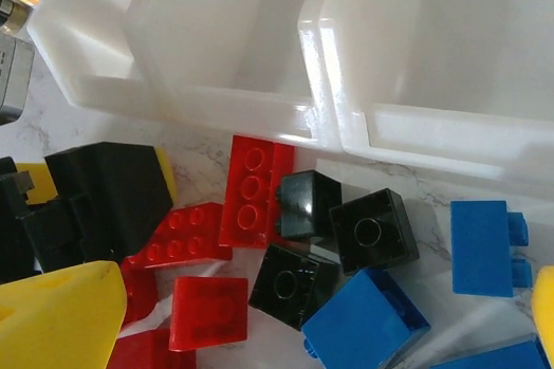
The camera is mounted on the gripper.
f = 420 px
After a quarter turn to the right, which edge would the blue brick located at <520, 360> be closer to, the bottom or top?
Bottom.
Would a gripper nudging the blue brick located at <520, 360> straight to the image's closest side edge push it left or right?
Right.
